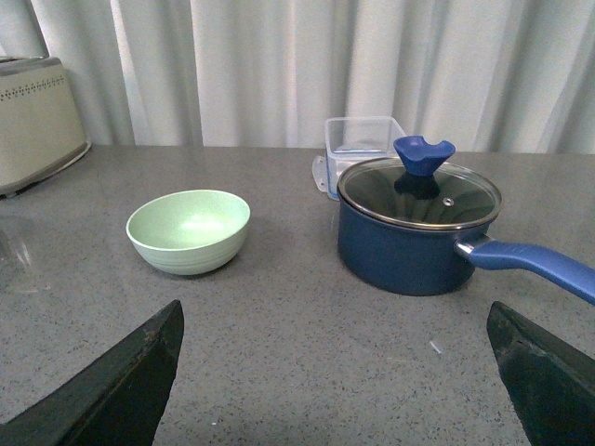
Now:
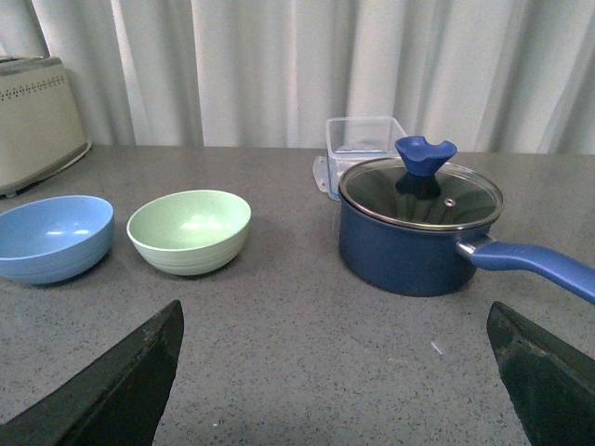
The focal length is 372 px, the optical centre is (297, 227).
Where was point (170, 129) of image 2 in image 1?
[169, 129]
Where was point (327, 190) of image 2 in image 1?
[326, 189]
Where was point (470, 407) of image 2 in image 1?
[468, 406]
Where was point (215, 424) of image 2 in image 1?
[214, 423]
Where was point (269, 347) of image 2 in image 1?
[268, 346]
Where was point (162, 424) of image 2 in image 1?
[161, 423]
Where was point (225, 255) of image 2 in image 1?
[224, 254]
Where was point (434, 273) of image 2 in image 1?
[433, 272]
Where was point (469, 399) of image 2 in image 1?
[468, 397]
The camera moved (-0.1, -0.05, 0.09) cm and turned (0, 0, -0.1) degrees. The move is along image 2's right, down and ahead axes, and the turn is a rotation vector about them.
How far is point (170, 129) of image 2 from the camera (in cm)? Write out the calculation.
Match in image 1: (169, 129)
Lens distortion: small
Without the rotation = (169, 129) rotated by (0, 0, 0.1) degrees = (169, 129)
Disparity in x = 169 - 170 = -1 px, too small to triangulate
Estimated depth ~ 76.9 cm
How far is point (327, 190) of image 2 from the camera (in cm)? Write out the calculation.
Match in image 1: (326, 189)
Lens distortion: small
Without the rotation = (326, 189) rotated by (0, 0, 0.1) degrees = (326, 189)
Disparity in x = 326 - 327 = -1 px, too small to triangulate
Estimated depth ~ 58.9 cm
